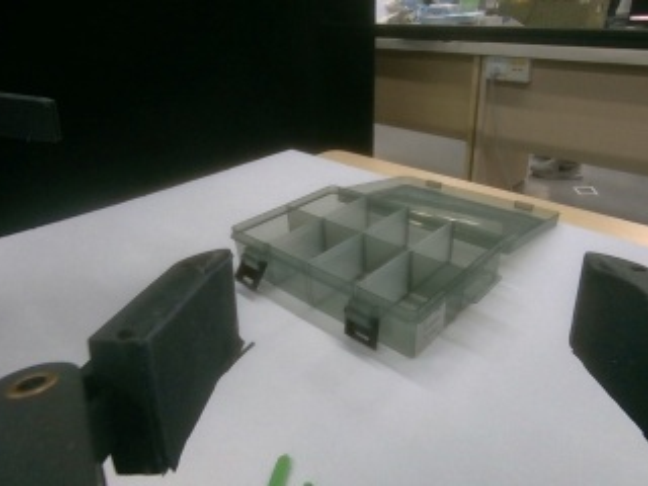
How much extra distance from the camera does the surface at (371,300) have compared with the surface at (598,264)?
Depth difference is 19.9 centimeters.

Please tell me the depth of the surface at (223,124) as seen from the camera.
It's roughly 82.1 centimeters from the lens.

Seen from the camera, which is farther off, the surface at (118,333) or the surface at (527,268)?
The surface at (527,268) is farther.

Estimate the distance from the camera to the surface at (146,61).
It's 69.7 centimeters away.

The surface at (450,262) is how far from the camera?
Looks like 38.1 centimeters.

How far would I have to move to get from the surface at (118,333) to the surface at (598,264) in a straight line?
Looks like 8.9 centimeters.

